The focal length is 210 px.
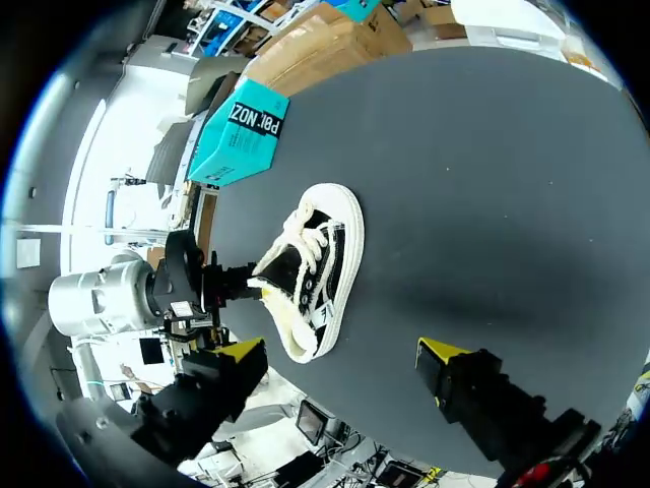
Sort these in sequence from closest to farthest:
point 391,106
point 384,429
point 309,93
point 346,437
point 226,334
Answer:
1. point 384,429
2. point 391,106
3. point 309,93
4. point 346,437
5. point 226,334

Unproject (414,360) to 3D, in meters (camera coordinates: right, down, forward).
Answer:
(0.097, 0.129, 0.239)

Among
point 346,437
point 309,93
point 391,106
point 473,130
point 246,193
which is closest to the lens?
point 473,130

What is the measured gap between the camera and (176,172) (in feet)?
6.598

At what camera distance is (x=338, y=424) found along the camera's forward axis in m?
0.910

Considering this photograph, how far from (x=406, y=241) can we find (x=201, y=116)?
257.0 cm

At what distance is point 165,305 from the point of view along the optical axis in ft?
0.625

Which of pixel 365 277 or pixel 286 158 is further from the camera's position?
pixel 286 158

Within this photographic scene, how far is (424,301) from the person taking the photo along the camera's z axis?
0.787 feet

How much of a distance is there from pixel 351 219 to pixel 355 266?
65 mm

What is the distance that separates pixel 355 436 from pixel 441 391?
125.6 centimetres

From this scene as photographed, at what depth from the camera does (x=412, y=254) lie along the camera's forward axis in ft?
0.827

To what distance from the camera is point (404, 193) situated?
0.262 m

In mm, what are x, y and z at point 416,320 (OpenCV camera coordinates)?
(96, 75, 243)

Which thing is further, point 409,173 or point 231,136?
point 231,136

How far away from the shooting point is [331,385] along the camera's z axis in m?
0.317

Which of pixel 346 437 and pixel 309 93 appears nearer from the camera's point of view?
pixel 309 93

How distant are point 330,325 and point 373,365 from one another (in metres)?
0.085

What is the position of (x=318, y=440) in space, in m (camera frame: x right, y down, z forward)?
(-0.110, 0.986, 0.847)

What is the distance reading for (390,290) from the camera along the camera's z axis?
26.8 centimetres

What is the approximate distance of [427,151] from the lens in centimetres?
24.1

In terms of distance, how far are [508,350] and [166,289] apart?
15.66 inches

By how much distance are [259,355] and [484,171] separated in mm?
280
